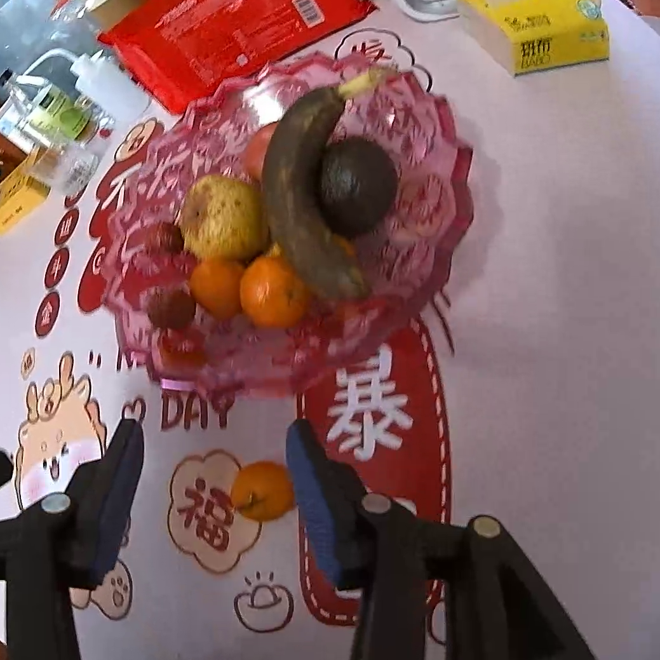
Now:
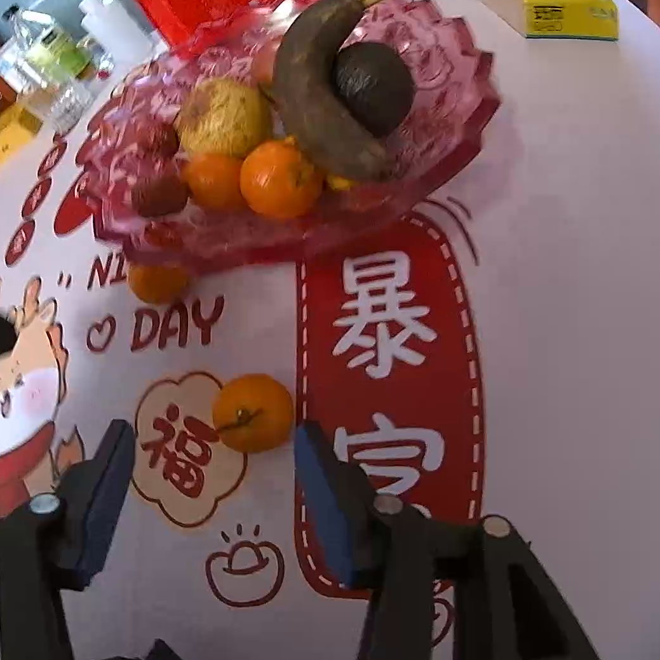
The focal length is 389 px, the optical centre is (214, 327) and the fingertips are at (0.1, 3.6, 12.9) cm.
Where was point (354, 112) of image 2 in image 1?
[337, 225]
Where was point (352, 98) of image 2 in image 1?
[336, 206]
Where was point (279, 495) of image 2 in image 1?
[288, 552]
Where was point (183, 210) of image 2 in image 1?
[194, 318]
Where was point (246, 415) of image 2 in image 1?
[258, 498]
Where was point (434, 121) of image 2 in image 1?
[415, 218]
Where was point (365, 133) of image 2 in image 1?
[346, 254]
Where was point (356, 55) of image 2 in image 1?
[338, 159]
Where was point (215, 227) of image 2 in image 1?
[223, 336]
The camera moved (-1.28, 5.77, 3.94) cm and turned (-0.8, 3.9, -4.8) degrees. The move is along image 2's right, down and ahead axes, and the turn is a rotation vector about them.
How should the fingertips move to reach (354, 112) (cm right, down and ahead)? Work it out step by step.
Same point in image 1: (337, 225)
Lens distortion: too large to triangulate
Depth ~ 18.0 cm
Right of the camera ~ 7.7 cm
Down from the camera ~ -11.8 cm
Offset = (right, down, depth) - fingertips = (7.7, -11.8, 18.0) - (0.1, 3.6, 12.9) = (7.6, -15.4, 5.1) cm
Between the fingers? no
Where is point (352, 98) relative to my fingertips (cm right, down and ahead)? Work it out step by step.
Same point in image 1: (336, 206)
Lens distortion: too large to triangulate
Depth ~ 17.6 cm
Right of the camera ~ 7.6 cm
Down from the camera ~ -12.5 cm
Offset = (right, down, depth) - fingertips = (7.6, -12.5, 17.6) - (0.1, 3.6, 12.9) = (7.5, -16.1, 4.7) cm
Between the fingers? no
